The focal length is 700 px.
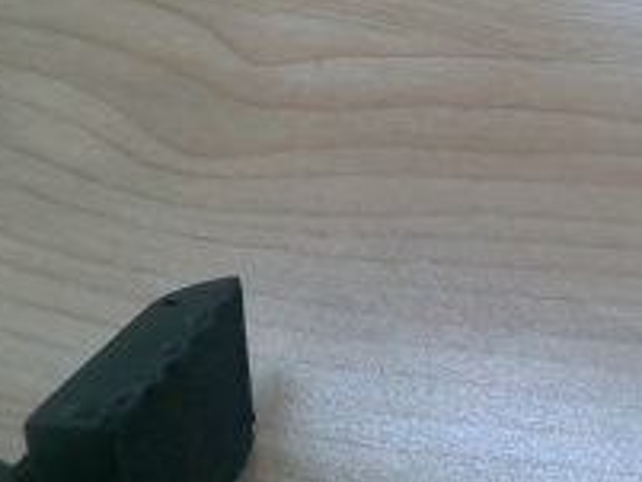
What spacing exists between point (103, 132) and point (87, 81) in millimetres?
15

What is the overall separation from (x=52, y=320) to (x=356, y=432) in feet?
0.178

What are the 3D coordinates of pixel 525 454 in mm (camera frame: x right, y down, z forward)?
(30, 32, 97)

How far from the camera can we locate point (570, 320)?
0.107m

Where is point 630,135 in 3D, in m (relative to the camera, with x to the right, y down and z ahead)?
(0.058, -0.020, 0.124)

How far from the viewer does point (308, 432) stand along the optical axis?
0.105 m

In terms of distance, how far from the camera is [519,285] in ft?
0.367

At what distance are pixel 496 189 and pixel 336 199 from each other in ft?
0.094

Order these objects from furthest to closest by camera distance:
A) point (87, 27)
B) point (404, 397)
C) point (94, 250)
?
point (87, 27) → point (94, 250) → point (404, 397)

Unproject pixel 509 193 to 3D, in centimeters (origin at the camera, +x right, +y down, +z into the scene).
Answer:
(3.4, -0.9, 12.1)

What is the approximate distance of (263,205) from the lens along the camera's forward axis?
0.128 meters

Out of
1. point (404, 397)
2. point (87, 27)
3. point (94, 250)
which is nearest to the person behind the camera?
point (404, 397)

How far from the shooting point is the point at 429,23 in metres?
0.146

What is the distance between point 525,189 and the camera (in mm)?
121

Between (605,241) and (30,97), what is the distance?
0.375 ft

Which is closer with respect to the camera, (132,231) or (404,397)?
(404,397)

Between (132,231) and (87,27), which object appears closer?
(132,231)

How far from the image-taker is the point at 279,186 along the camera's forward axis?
130 millimetres

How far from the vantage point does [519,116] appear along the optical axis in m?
0.130

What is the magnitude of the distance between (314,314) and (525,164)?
4.7 centimetres

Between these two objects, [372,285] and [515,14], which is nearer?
[372,285]

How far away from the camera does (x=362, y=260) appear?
0.119 metres
